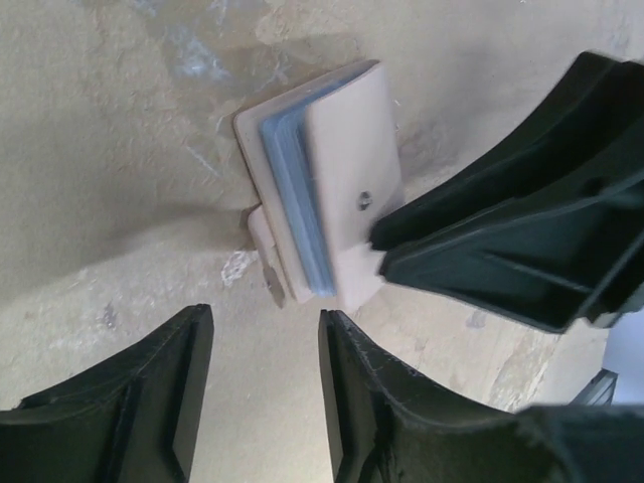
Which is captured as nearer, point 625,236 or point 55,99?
point 55,99

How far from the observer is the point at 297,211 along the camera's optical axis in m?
0.191

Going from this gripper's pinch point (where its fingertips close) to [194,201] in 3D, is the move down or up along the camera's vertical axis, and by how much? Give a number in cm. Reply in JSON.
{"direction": "up", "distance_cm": 4.3}

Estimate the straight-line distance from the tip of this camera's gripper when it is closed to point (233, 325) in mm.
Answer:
70

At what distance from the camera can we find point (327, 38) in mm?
207

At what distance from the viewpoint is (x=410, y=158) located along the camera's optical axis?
0.881 feet

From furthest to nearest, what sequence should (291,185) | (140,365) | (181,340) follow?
(291,185) → (181,340) → (140,365)

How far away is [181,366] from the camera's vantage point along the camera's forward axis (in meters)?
0.108

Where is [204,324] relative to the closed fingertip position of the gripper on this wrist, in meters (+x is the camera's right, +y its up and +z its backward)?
(-0.019, -0.002, 0.005)

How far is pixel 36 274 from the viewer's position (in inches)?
5.80

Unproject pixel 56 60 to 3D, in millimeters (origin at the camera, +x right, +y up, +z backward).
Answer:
(-88, 60, -137)

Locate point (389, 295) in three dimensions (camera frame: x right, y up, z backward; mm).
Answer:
(44, -35, -289)

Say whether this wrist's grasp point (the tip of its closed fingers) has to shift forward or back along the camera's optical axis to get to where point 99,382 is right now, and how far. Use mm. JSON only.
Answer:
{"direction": "back", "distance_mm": 70}

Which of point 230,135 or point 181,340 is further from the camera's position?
point 230,135

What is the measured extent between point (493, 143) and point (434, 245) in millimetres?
180

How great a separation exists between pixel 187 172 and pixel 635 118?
17.3cm

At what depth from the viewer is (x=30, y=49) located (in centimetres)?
13.1

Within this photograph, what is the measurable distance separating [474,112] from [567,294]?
156 mm

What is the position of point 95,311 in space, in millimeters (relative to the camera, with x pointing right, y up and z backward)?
(-90, -28, -164)

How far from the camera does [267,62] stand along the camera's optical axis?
189 mm

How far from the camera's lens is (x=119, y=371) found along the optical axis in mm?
83

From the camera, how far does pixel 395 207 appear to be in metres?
0.221

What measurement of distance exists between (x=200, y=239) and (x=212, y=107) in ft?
0.187

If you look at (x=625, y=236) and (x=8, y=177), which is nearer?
(x=8, y=177)

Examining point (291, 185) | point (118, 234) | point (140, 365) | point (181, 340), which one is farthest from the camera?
point (291, 185)

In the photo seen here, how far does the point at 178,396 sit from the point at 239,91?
0.130m

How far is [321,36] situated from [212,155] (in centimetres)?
7.9
